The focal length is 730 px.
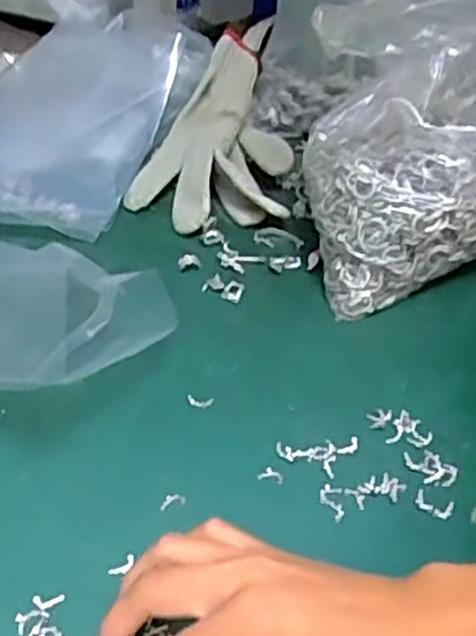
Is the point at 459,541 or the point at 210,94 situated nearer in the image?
the point at 459,541

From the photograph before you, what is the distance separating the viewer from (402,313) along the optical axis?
0.499 m

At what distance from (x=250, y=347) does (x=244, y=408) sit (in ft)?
0.166

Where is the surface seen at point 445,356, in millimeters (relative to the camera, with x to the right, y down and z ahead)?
(132, 25, 469)

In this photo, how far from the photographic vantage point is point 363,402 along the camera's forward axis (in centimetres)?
43.4

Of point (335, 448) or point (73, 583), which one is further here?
point (335, 448)

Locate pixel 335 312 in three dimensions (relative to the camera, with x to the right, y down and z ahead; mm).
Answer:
(66, -3, 500)

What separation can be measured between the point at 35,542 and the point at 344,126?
362 mm

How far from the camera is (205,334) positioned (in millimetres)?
473

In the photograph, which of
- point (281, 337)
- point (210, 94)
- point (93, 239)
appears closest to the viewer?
point (281, 337)

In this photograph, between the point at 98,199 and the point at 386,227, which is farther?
the point at 98,199

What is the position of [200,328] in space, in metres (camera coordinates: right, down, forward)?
(-0.024, 0.008, 0.477)

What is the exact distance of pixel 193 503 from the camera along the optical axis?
1.242ft

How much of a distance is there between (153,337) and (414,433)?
0.163m

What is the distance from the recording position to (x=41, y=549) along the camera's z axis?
1.164 ft

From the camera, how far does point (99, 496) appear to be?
1.254 feet

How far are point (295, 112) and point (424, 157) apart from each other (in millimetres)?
201

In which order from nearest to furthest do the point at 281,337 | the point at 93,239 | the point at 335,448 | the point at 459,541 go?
the point at 459,541, the point at 335,448, the point at 281,337, the point at 93,239

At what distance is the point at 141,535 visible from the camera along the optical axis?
362 mm

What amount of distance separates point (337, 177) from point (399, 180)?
0.133ft

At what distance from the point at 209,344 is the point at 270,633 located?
0.236 metres

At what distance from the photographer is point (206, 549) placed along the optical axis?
30.1 cm

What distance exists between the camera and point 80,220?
54.1cm
